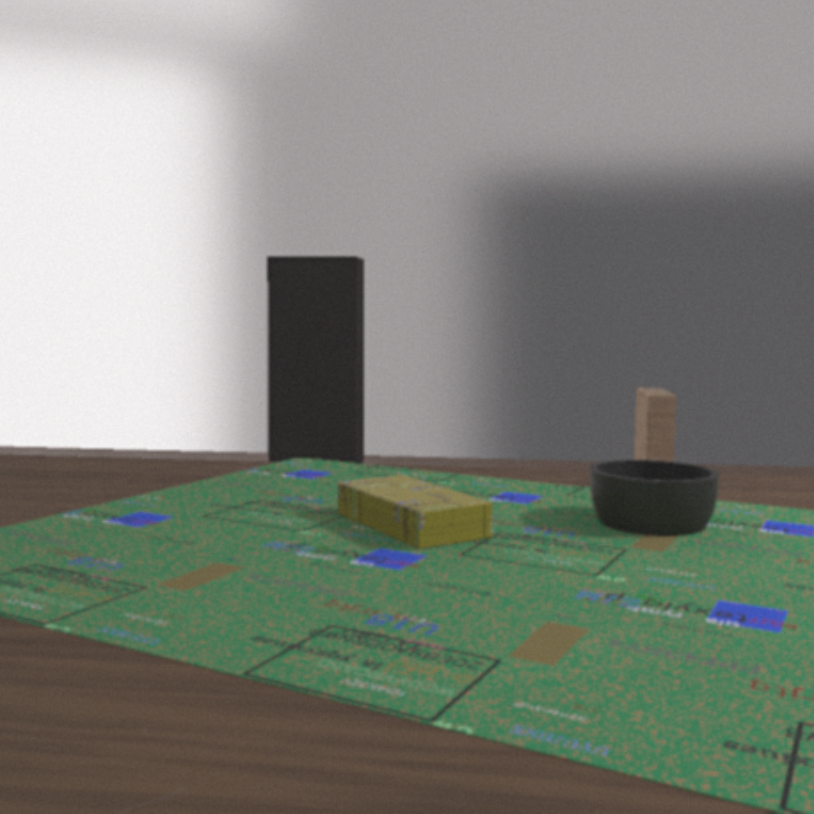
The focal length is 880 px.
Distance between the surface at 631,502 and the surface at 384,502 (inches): 5
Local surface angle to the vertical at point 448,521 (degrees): 0
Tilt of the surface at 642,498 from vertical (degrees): 4
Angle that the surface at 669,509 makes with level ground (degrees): 81
